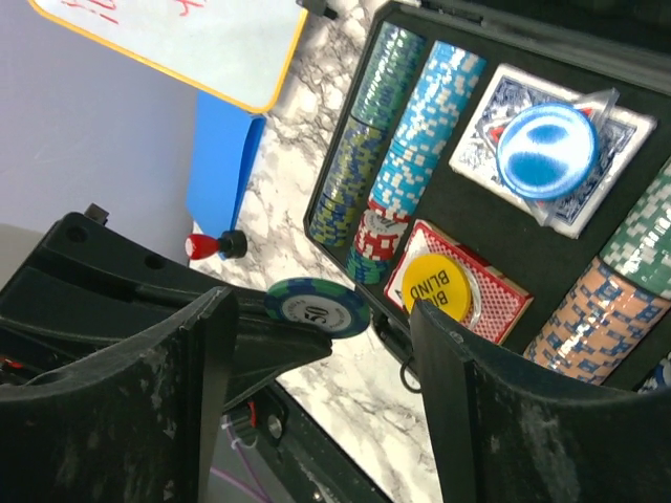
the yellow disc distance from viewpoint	267 millimeters
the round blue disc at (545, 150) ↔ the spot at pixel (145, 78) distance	604 millimeters
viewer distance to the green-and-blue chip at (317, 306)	149 millimeters
